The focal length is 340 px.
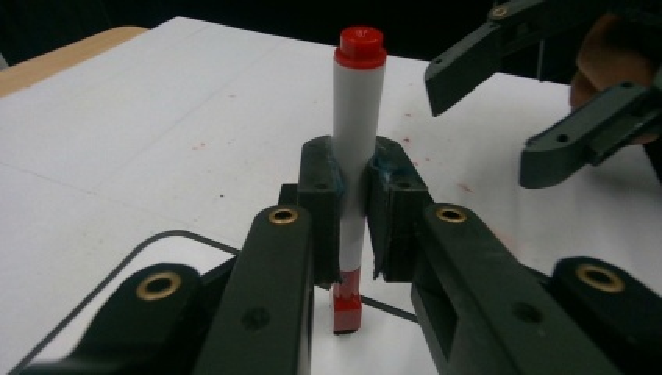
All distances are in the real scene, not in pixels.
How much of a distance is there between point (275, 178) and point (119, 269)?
0.099 metres

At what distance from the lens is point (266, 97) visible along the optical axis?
0.296 meters

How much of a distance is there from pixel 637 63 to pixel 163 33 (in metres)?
0.434

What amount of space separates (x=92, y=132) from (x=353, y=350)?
0.242 meters

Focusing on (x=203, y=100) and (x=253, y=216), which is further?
(x=203, y=100)

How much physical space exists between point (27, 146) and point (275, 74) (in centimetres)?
20.2

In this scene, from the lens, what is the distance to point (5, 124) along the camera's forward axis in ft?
0.825

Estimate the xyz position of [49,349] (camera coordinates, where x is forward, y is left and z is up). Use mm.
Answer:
(136, 114, -65)

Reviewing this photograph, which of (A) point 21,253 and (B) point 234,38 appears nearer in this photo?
(A) point 21,253

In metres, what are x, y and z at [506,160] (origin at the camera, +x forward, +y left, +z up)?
(0.245, -0.128, 0.020)

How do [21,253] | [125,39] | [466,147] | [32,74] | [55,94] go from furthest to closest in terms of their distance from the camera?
[125,39]
[32,74]
[55,94]
[466,147]
[21,253]

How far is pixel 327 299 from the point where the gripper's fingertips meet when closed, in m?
0.075

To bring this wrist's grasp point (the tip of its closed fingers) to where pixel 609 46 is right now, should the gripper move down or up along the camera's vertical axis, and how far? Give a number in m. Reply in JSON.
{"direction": "up", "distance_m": 0.062}

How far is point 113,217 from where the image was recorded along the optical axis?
0.191m

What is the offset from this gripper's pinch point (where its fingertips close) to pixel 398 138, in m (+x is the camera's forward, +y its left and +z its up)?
(0.151, -0.047, 0.033)

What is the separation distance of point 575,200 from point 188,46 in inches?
15.38

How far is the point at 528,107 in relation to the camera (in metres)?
0.303

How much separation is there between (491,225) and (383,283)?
79mm

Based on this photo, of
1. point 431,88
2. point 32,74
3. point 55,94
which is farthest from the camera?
point 32,74

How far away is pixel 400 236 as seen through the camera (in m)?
0.068

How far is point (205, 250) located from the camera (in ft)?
0.571

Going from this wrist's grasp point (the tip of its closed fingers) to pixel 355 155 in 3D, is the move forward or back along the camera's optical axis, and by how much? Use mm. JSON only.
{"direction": "back", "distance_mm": 33}

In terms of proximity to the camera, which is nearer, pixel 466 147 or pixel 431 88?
pixel 431 88

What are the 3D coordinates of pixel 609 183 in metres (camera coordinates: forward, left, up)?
(0.231, -0.191, 0.003)

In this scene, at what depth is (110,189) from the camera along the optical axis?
0.680ft

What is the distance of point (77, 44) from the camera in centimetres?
40.8

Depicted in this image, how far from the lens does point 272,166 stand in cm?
23.0
